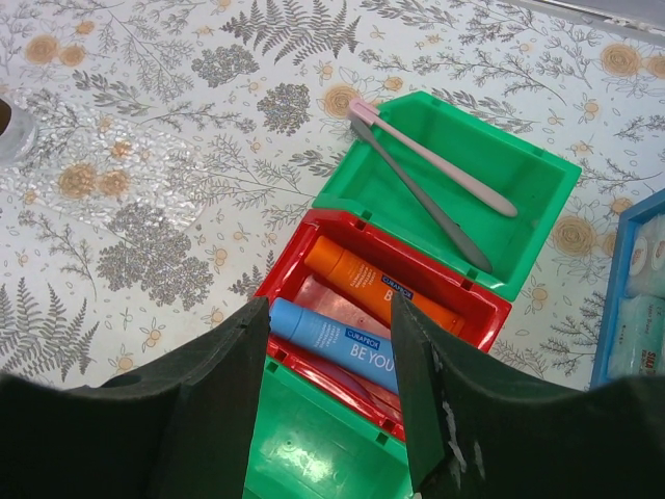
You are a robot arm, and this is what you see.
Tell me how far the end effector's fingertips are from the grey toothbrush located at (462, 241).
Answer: About 9.5 in.
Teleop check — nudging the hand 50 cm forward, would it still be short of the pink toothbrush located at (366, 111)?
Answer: Nope.
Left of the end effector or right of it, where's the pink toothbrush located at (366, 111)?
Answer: Right.
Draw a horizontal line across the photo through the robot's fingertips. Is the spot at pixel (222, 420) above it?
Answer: Nope.
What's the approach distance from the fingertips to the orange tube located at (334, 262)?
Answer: About 4.8 in.
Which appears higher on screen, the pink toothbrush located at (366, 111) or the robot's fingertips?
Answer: The pink toothbrush located at (366, 111).
